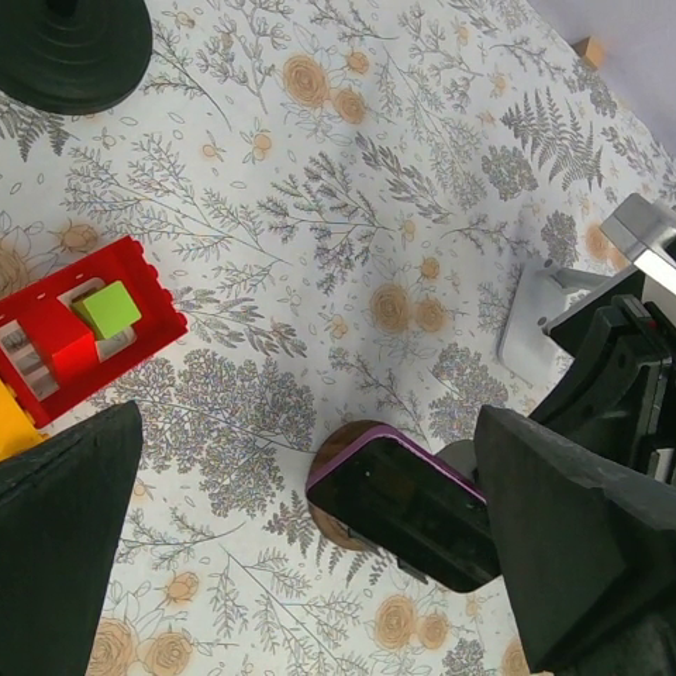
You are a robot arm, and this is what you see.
To stop the phone from being pushed sideways into the green block at (109, 310), which side of the phone should a stopper go on, left or right, as the camera sees it?
a. right
b. left
Answer:
b
Suppose someone at the camera is told the phone is leftward of the green block at (109, 310). Were they told the truth?
a. no
b. yes
Answer:
a
Plotting raw top-origin pixel (x, y) centers on a standard y-up chart, which point sits nearer the chart's top, the green block at (109, 310) or the phone?
a. the phone
b. the green block
Answer:
a
If a horizontal line swept up the image from its bottom edge, which would it touch first, the green block at (109, 310) or the phone?
a. the phone
b. the green block
Answer:
a
